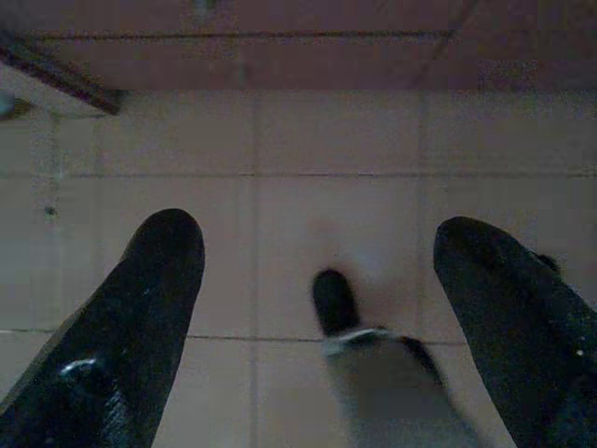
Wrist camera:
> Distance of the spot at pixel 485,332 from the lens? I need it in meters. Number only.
0.080
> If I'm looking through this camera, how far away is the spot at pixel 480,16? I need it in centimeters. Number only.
42.0
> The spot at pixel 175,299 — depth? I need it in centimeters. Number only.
7.8
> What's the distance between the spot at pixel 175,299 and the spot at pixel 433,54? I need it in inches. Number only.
21.5
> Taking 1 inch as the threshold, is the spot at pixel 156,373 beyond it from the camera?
Yes.
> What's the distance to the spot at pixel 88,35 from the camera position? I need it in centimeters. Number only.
47.3
